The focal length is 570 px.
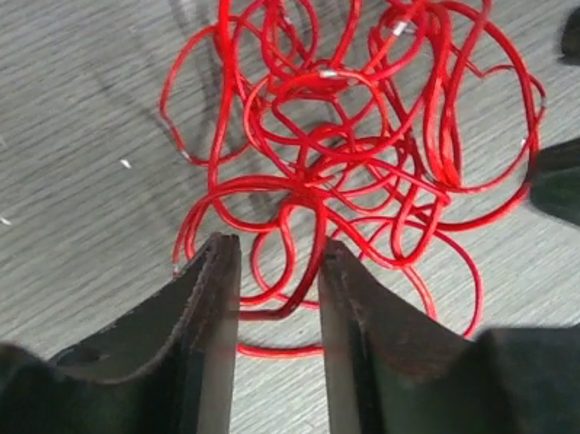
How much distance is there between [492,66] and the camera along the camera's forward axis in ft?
0.635

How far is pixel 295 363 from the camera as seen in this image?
208 mm

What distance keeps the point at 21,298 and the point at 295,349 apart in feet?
0.304

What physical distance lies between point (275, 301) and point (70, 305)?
6.5 centimetres

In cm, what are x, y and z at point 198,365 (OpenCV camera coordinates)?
(-1.2, 2.0, 7.8)

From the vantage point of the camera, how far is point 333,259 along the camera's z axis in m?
0.123

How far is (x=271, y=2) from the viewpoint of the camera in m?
0.149

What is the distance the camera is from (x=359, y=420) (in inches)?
2.73

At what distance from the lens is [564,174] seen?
0.348ft

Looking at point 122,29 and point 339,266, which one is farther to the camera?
point 122,29

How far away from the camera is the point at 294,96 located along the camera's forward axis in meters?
0.165

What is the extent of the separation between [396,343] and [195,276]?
0.046 m

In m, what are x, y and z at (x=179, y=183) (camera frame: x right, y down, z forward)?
(-0.032, -0.010, 0.165)

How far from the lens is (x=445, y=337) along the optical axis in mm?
83

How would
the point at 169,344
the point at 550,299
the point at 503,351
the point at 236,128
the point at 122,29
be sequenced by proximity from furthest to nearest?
the point at 550,299 > the point at 236,128 > the point at 122,29 > the point at 169,344 > the point at 503,351

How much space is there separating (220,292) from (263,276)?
85 mm

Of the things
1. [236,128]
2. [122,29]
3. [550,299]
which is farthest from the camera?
[550,299]

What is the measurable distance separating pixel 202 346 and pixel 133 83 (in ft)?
0.299

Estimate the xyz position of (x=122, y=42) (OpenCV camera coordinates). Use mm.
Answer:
(-43, -45, 144)

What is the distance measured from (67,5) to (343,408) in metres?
0.113

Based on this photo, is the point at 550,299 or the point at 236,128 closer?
the point at 236,128

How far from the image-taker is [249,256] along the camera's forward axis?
18.4 cm

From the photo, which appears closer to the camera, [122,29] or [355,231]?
[122,29]
